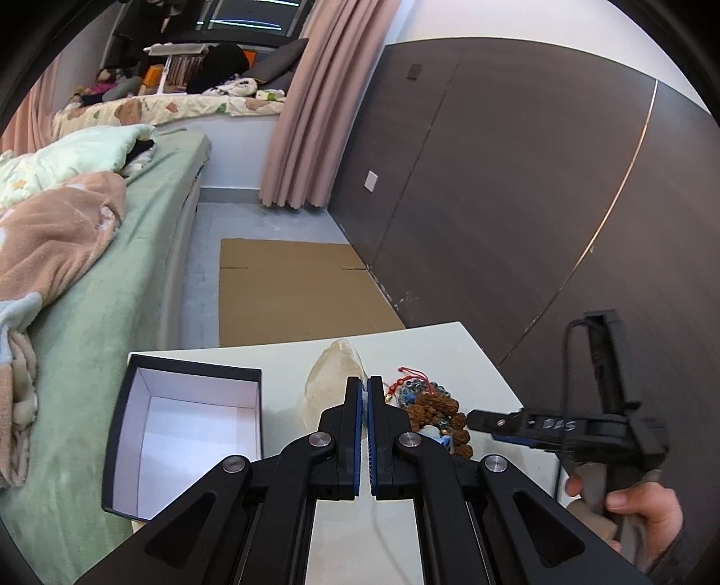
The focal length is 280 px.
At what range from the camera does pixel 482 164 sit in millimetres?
725

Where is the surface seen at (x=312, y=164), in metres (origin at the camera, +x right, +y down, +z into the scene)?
(-0.281, -0.837, 1.386)

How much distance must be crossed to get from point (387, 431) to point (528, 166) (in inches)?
31.87

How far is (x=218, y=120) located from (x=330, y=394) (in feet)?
5.33

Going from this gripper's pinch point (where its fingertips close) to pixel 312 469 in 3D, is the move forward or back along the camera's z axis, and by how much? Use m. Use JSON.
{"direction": "back", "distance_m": 0.062}

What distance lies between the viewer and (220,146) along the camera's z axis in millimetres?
1194

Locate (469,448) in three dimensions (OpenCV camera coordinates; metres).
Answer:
(0.107, 0.136, 0.240)

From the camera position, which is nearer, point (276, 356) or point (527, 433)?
point (527, 433)

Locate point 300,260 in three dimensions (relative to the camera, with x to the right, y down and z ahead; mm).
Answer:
(-280, -238, 1225)

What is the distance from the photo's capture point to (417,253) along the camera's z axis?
1.03 meters

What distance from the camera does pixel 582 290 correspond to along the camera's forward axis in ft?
1.65

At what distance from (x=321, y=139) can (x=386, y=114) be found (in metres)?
0.39

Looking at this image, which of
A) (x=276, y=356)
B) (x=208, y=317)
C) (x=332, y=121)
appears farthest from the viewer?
(x=332, y=121)

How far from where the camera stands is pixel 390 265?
46.34 inches

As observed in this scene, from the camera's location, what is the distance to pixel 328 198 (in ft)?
5.35

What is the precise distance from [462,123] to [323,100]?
782 millimetres

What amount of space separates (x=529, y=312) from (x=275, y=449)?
2.258ft

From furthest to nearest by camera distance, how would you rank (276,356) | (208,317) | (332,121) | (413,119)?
1. (332,121)
2. (413,119)
3. (208,317)
4. (276,356)

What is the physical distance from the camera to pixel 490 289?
75.4 cm

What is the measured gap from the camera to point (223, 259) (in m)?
1.06

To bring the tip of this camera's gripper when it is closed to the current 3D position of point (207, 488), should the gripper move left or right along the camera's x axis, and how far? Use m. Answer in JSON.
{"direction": "left", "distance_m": 0.040}

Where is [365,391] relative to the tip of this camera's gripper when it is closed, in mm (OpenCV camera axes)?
(1, 0, -12)

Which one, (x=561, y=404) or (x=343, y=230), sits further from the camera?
(x=343, y=230)

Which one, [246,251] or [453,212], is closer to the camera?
[453,212]

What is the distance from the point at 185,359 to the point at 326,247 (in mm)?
1227

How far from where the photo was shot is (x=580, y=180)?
1.521 feet

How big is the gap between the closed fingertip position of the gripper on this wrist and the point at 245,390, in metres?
0.11
